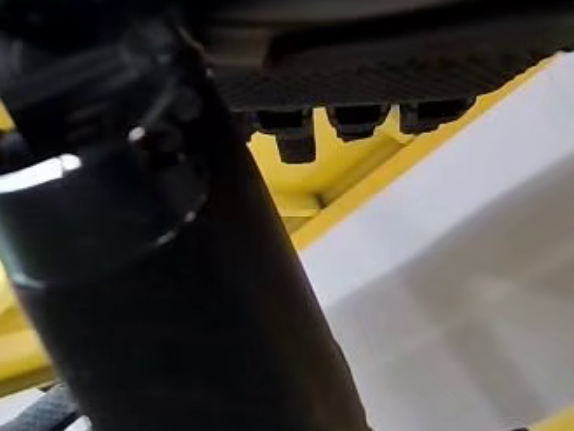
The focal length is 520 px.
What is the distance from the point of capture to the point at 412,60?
63 millimetres

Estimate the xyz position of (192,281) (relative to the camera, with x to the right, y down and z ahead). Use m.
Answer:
(-0.010, 0.007, 0.059)

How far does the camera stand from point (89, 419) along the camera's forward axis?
66 mm

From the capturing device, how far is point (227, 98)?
73 millimetres

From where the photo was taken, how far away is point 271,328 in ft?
0.208

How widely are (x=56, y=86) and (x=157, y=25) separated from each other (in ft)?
0.040

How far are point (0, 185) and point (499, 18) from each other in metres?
0.055

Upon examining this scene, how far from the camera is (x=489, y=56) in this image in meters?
0.063

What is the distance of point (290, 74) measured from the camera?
65 millimetres

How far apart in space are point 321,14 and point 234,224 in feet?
0.080

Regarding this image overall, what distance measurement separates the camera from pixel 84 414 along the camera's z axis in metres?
0.066

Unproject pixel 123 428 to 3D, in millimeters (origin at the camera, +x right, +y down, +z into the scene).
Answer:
(-20, 26, 64)

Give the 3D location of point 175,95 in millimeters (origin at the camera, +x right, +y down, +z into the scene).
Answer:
(-12, -13, 56)

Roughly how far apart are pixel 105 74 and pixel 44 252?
0.066ft

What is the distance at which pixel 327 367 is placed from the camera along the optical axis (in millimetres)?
69

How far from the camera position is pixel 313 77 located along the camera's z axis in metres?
0.067

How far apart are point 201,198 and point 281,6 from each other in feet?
0.070

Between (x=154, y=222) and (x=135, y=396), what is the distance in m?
0.022
